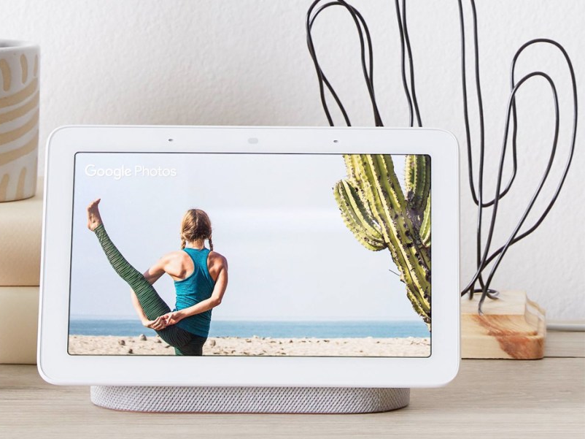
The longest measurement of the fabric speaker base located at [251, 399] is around 135mm.
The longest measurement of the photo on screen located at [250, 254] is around 153mm.
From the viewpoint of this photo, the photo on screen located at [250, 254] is 526mm away.
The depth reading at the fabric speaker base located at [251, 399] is 515mm.
